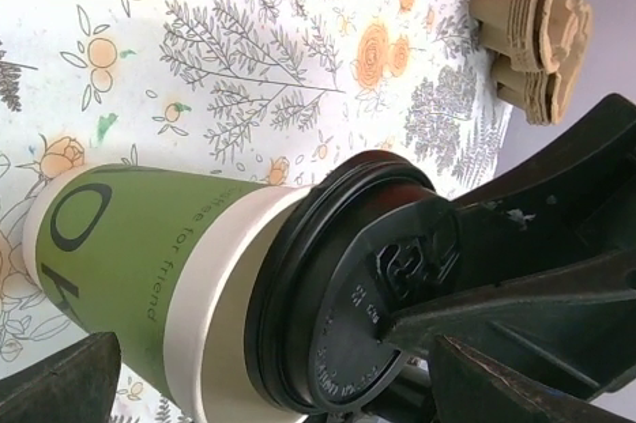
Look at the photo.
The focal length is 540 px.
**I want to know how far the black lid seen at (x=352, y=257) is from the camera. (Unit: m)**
0.148m.

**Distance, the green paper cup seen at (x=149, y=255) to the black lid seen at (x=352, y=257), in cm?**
Straight line: 5.9cm.

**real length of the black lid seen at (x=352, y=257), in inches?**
I'd say 3.3in.

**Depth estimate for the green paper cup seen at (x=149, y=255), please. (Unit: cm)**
Somewhere near 15.6cm.

